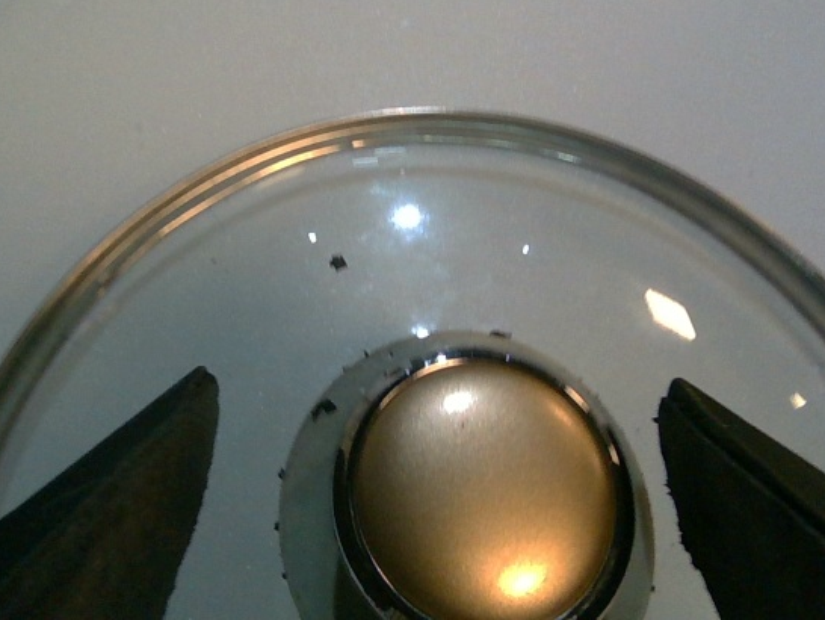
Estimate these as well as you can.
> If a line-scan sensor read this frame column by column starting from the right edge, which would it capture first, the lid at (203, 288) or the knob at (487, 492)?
the knob
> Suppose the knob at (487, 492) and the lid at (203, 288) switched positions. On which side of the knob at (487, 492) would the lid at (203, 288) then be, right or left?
right
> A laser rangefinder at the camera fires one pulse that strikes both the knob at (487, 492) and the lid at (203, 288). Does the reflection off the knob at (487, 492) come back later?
no
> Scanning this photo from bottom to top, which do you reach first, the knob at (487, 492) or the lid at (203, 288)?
the knob
